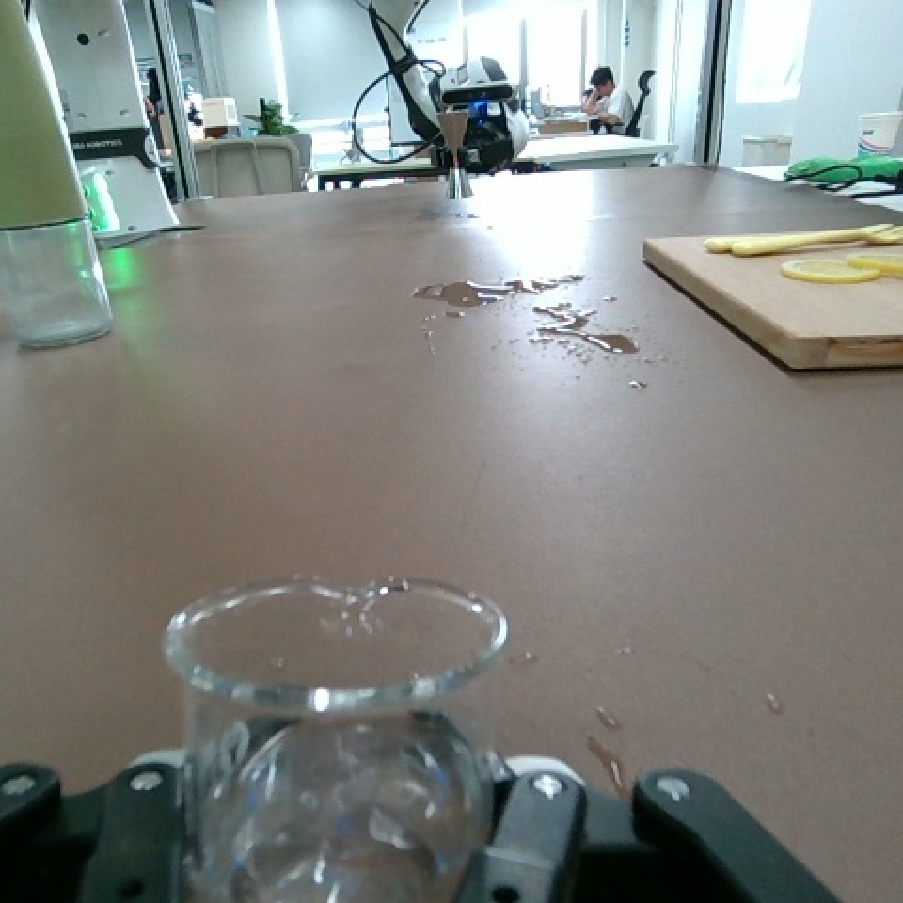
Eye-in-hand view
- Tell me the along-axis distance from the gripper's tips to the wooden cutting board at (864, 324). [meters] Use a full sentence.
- Along where the gripper points, the separation between its tips and the wooden cutting board is 0.218 m.
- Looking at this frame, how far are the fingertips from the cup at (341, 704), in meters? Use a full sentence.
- The distance separating the cup at (341, 704) from the fingertips is 0.039 m.
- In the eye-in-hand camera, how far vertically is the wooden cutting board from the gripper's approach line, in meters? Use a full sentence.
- From the hand camera's perspective, the wooden cutting board is offset from the gripper centerline by 0.102 m up.
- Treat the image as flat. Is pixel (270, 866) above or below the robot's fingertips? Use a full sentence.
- In the image, pixel (270, 866) is below the robot's fingertips.
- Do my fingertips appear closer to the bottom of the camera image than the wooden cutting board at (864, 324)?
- Yes.
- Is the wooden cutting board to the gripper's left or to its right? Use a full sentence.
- With the gripper as reference, the wooden cutting board sits to the right.
